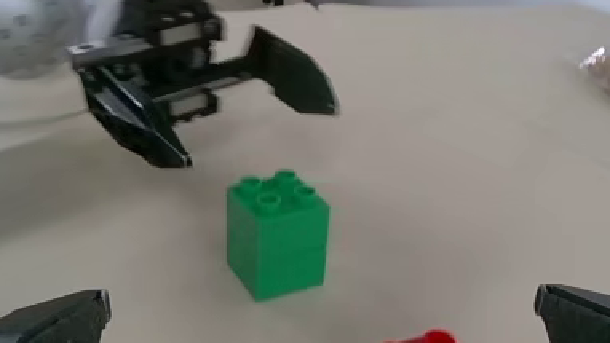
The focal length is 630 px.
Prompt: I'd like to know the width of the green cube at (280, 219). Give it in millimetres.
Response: 42 millimeters

